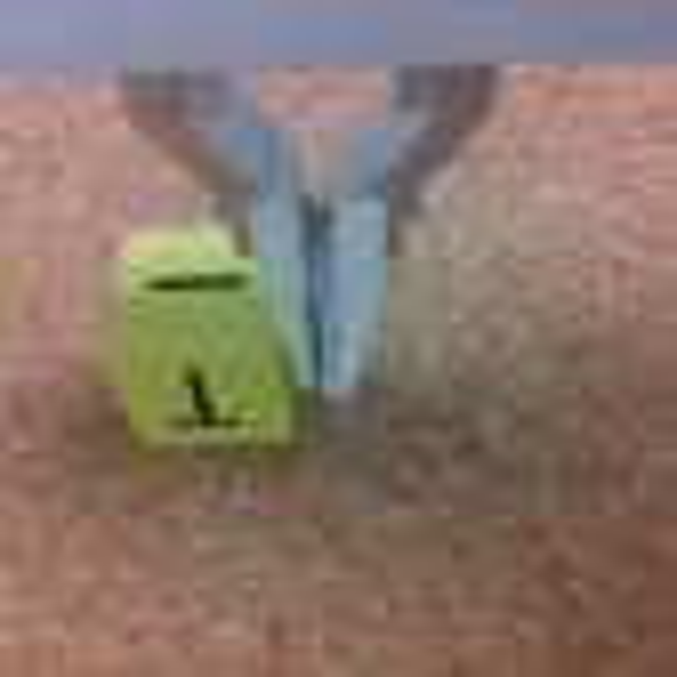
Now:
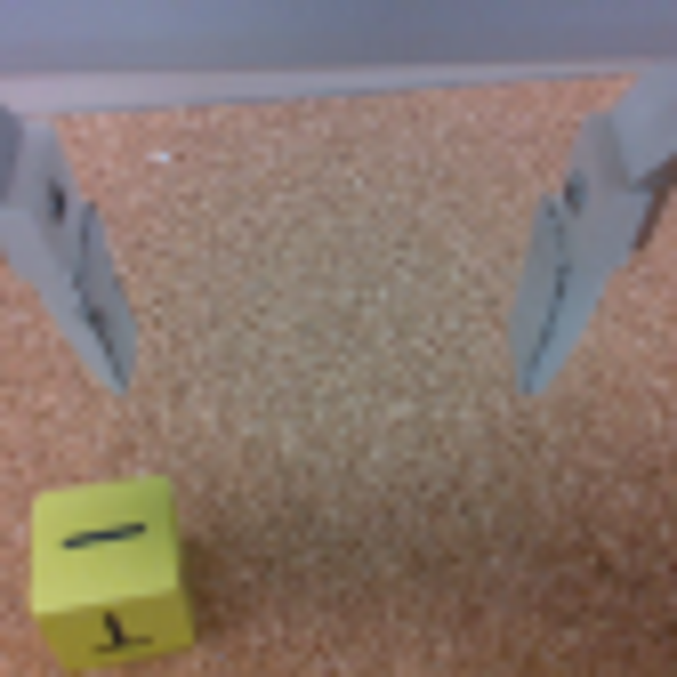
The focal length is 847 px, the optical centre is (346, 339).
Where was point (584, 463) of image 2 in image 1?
[496, 327]
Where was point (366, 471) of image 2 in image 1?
hidden
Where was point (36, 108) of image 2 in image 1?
out of view
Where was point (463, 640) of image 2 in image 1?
[266, 492]
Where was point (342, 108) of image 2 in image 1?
out of view
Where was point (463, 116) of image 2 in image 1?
out of view
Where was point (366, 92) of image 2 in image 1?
out of view
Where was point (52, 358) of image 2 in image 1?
out of view
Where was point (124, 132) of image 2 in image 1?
out of view
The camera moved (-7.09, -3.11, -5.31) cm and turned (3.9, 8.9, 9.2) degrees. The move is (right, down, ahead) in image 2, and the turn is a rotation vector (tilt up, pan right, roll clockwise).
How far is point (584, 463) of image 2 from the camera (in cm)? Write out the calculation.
Match in image 1: (496, 327)
Lens distortion: small
Corrected for the turn = (496, 327) rotated by (-3.9, -8.9, -9.2) degrees = (364, 371)
Shift in x = 364 - 584 = -220 px
Pixels from centre = 364 - 346 = 18 px
Depth = (focal length * move right - pixels from centre * move ahead) / shift = (847 * (-7.09) - 18 * (-5.31)) / (-220) = (-6005.23 - (-95.58)) / (-220) = -5909.65 / (-220) = 26.9 cm
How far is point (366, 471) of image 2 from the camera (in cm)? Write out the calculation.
Match in image 1: hidden, so can't triangulate
Estimated depth: about 26.8 cm
